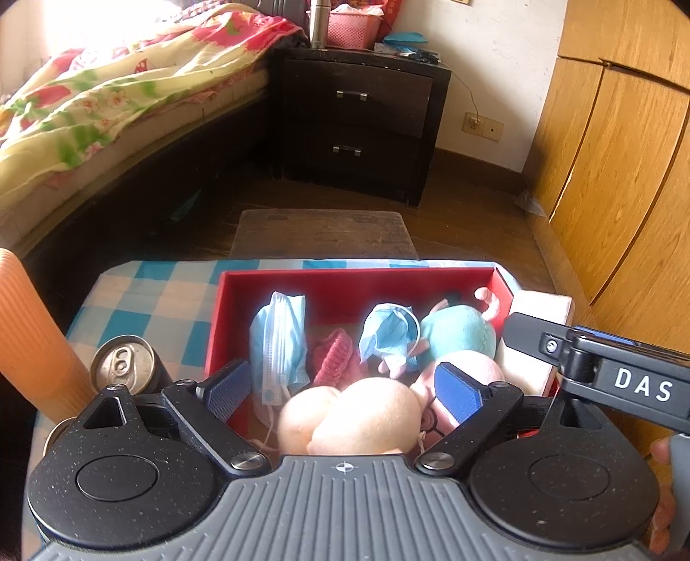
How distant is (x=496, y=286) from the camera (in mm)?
312

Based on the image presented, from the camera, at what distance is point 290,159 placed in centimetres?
101.9

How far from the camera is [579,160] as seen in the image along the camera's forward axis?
0.706 metres

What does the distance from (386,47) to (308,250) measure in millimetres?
884

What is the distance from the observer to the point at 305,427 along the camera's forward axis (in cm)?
19.8

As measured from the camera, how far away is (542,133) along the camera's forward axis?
0.968m

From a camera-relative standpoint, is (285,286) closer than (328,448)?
No

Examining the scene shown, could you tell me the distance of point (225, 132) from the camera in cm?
72.3

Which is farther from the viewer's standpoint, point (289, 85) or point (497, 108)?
point (497, 108)

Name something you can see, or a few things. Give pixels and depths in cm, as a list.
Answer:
- checked counter (151, 297): 32.8 cm
- drink can (123, 365): 17.4 cm

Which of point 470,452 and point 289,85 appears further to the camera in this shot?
point 289,85

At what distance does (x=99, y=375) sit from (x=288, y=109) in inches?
37.96

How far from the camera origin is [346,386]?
0.242 meters

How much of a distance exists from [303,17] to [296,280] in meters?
1.038

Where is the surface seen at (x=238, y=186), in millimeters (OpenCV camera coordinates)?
(-365, -361, 1031)

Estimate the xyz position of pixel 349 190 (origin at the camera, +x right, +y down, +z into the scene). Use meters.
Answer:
(0.016, -0.342, 1.060)

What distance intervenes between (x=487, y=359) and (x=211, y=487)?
0.693 ft

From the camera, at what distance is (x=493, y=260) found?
88.9 cm
